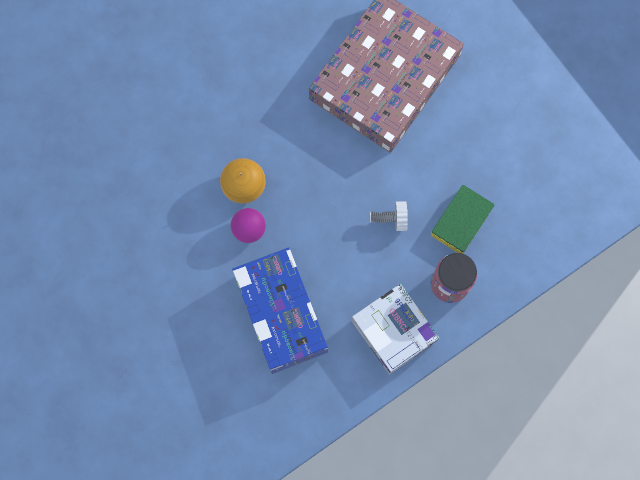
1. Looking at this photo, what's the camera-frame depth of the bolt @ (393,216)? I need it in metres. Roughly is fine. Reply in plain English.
About 1.7 meters from the camera.
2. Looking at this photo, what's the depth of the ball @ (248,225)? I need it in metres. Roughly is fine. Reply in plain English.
About 1.7 meters from the camera.
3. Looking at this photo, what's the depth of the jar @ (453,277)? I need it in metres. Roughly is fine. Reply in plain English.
About 1.6 meters from the camera.
